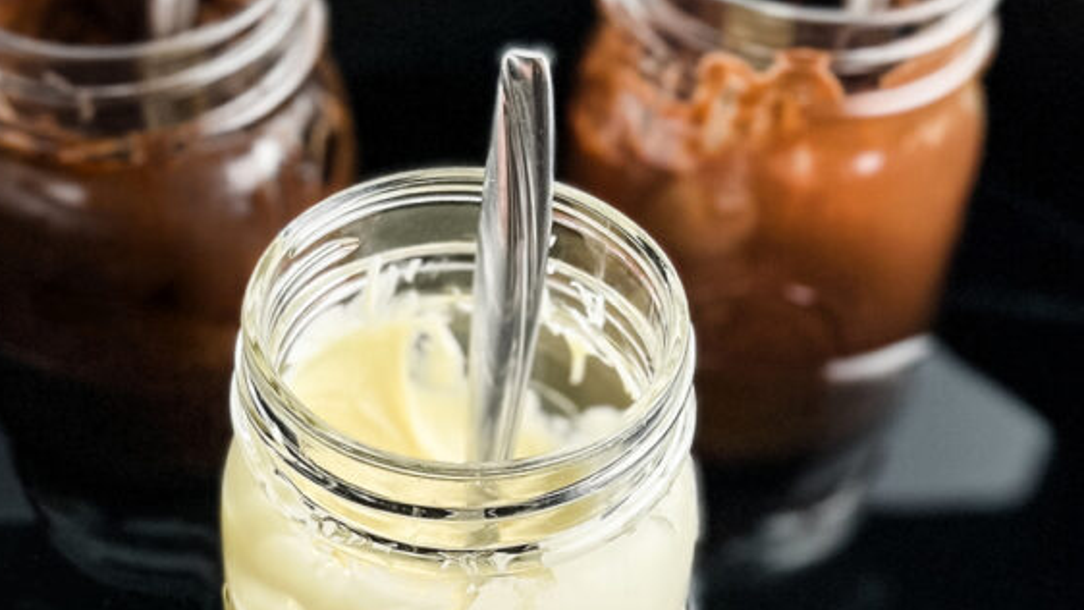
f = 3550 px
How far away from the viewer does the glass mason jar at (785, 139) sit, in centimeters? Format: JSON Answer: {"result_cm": 67.8}
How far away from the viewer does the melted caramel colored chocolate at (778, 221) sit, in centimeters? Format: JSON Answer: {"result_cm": 68.6}
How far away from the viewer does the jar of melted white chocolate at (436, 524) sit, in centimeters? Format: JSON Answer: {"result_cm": 56.5}
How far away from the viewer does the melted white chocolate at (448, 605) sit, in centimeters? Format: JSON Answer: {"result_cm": 57.4}
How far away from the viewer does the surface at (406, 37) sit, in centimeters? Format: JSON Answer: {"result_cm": 77.6}
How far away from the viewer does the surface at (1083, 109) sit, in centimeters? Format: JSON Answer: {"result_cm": 74.5}
